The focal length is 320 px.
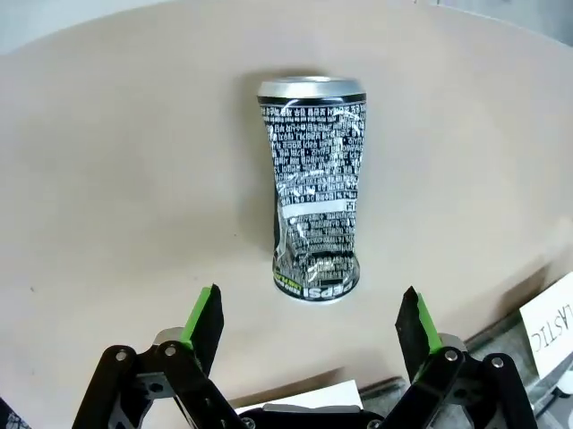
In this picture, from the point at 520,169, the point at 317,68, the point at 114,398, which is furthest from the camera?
the point at 520,169

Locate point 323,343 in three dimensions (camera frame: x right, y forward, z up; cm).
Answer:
(3.5, 24.1, -9.6)

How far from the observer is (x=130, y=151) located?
0.458 ft

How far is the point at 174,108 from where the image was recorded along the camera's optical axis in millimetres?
140

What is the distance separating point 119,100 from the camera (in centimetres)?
12.9

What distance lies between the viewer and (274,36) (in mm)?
141

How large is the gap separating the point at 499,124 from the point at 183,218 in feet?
0.75

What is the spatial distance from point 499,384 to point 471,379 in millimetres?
12

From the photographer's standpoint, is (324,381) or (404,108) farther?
(324,381)

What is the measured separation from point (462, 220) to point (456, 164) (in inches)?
2.00

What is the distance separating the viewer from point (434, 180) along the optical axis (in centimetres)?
20.1

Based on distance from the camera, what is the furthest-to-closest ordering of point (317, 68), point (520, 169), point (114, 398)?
point (520, 169) > point (317, 68) > point (114, 398)

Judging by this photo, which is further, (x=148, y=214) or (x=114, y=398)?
(x=148, y=214)

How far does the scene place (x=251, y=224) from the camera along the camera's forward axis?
179mm

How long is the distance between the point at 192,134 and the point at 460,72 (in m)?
0.17

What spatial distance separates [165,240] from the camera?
6.40 inches

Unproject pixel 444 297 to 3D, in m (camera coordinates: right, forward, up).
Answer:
(0.148, 0.261, -0.068)

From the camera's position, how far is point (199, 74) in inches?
5.46

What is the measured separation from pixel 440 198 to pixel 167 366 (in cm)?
19.9

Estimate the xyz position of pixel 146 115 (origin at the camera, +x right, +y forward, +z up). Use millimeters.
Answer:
(-62, 137, 49)

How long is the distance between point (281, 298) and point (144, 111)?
0.463 feet

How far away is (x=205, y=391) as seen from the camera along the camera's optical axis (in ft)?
0.26

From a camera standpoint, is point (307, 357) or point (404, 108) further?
point (307, 357)
